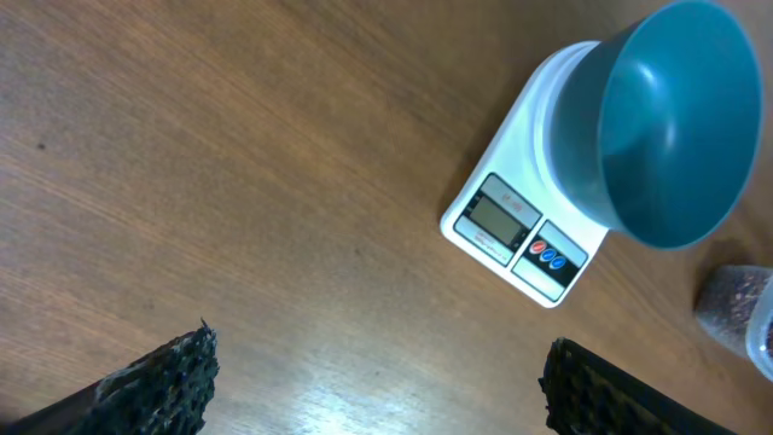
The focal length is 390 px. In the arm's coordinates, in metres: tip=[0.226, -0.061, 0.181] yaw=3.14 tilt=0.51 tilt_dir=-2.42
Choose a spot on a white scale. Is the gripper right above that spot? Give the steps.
White scale: pixel (511, 221)
Going straight down, the gripper lands at: (276, 233)
Offset right in the picture: about 0.187 m
Offset up in the picture: about 0.002 m
Picture right, in the arm's axes = (cos(yaw), sin(yaw)) = (cos(3.14), sin(3.14)) = (-1.000, 0.002)
Picture up, in the arm's axes = (-sin(yaw), cos(yaw)) = (-0.002, -1.000)
Move = offset right * picture right + offset up * picture up = 0.187 * (-1.000, 0.002) + 0.002 * (-0.002, -1.000) = (-0.187, -0.002) m
Goal = tip + move = (0.226, -0.061) + (-0.187, -0.002) = (0.039, -0.063) m
Distance to move = sqrt((-0.187)^2 + (-0.002)^2) = 0.187 m
Lined up (within 0.02 m)? 0.187 >= 0.02, so no
